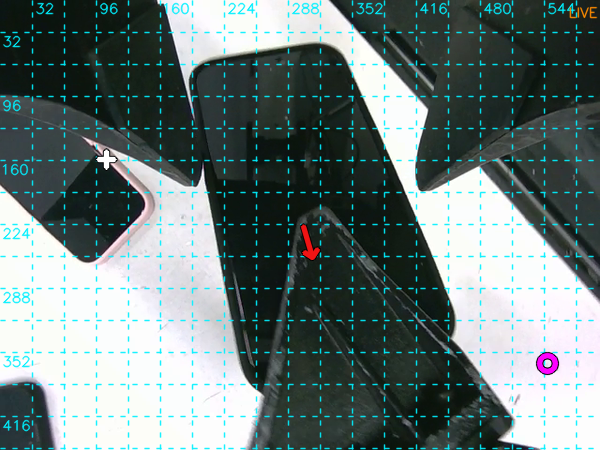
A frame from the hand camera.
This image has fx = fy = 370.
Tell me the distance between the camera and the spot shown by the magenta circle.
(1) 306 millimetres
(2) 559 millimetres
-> 1
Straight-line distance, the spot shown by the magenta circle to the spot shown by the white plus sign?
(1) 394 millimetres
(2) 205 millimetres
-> 1
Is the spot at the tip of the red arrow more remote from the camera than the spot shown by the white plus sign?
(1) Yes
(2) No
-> 2
